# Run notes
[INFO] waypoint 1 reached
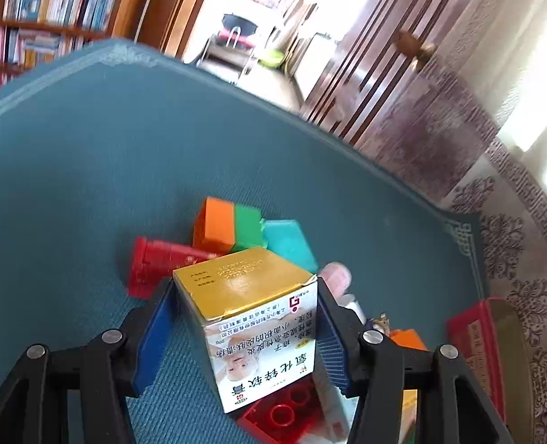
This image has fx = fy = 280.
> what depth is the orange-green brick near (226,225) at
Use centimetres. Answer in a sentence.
I'd estimate 17 cm.
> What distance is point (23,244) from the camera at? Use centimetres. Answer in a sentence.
It's roughly 12 cm from the lens.
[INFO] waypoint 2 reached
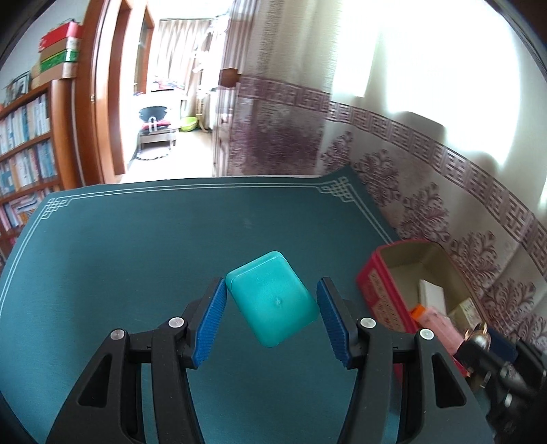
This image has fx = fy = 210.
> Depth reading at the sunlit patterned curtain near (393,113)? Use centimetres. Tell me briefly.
Close to 32 cm.
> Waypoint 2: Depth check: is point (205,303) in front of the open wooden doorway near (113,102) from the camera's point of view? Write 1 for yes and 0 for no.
1
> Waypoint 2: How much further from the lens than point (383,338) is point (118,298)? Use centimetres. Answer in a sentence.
It's 13 cm farther away.
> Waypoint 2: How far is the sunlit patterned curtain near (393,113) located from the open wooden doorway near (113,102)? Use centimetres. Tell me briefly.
Somewhere around 233 cm.
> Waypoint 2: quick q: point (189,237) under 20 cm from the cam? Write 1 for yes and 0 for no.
0
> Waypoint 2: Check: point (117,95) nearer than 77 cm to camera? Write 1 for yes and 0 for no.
0
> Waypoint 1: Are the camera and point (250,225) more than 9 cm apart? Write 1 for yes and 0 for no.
1
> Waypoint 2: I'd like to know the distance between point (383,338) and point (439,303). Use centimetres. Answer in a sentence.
I get 28 cm.
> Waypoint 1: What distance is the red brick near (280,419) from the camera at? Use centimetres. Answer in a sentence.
I'd say 12 cm.
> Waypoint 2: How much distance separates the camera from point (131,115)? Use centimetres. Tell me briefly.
Looks like 198 cm.
